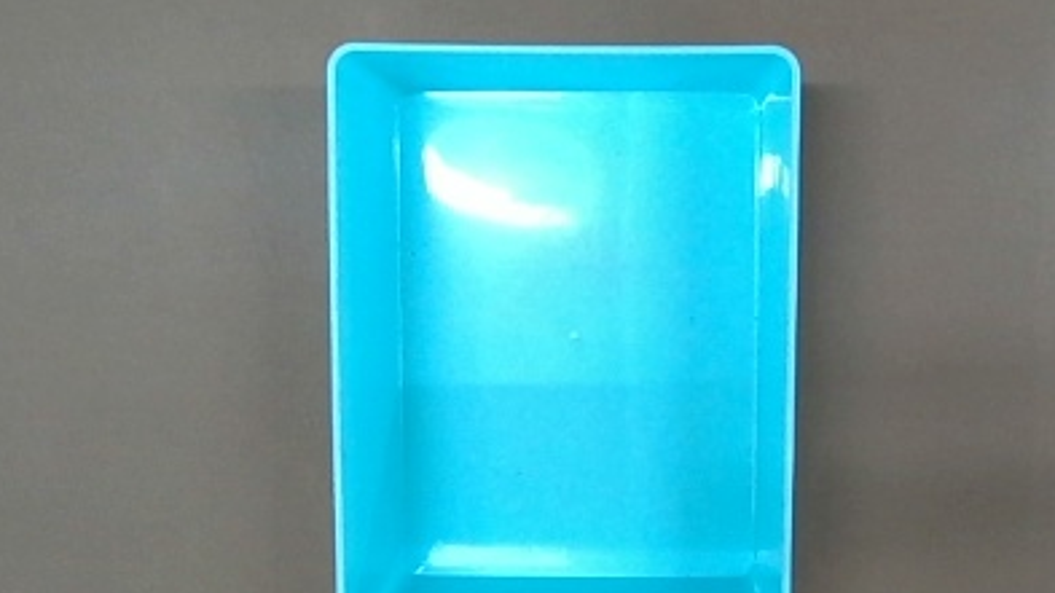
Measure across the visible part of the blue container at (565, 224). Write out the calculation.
Physical span ≈ 25.0 cm
Opposite edges: (334, 348), (793, 348)
Span in the image = 793 − 334 = 459 px
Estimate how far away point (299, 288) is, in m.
0.636
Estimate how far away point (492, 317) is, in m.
0.639
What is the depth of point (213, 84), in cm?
62.4
